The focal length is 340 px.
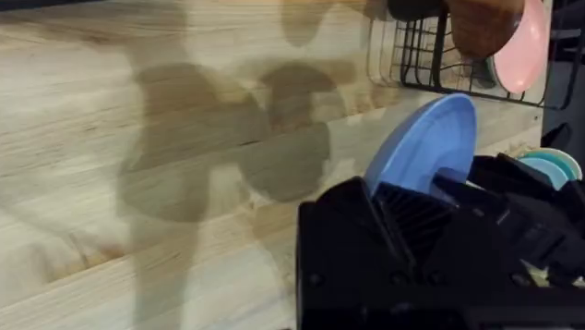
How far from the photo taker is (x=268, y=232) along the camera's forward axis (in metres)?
0.475

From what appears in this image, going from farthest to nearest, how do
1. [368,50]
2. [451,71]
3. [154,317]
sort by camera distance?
[451,71]
[368,50]
[154,317]

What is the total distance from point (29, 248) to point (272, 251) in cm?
28.3

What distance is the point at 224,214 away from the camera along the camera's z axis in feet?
1.433

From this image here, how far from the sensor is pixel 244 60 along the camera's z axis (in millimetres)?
412

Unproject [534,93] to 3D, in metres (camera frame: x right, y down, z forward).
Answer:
(0.550, -0.161, 0.768)

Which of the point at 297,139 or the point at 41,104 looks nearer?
the point at 41,104

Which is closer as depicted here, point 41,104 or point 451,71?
point 41,104

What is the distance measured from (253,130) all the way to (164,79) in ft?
0.398

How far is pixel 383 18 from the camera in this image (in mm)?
508

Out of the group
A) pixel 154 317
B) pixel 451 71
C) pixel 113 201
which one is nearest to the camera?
pixel 113 201

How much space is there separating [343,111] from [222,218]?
9.19 inches

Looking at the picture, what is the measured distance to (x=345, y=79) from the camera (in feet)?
1.619

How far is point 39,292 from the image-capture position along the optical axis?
347 mm

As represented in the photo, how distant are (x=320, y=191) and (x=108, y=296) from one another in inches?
11.96

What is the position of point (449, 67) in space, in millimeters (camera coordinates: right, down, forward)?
(279, -173, 599)

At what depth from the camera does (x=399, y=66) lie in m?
0.541

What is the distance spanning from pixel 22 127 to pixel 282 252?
1.125ft

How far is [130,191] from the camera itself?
1.227 ft

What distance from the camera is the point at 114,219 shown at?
14.61 inches

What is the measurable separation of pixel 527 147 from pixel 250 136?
0.705 m

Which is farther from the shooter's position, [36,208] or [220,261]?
[220,261]

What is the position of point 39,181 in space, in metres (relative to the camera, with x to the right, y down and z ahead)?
(-0.250, 0.016, 0.330)
